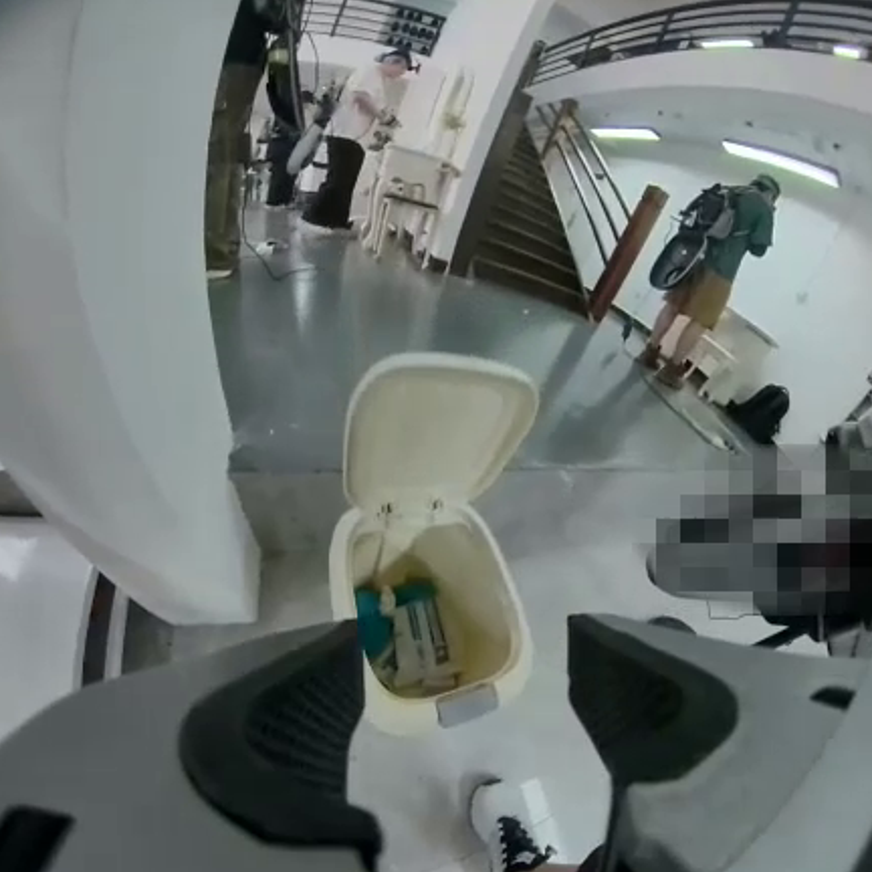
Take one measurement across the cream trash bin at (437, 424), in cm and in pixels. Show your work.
Physical size ≈ 21.7 cm
Edge pixels: (332, 541), (497, 545)
Apparent size = √((497 - 332)² + (545 - 541)²) = 165 px
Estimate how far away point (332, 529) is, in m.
0.661
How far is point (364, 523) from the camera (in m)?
0.380
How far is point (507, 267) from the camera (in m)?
2.287
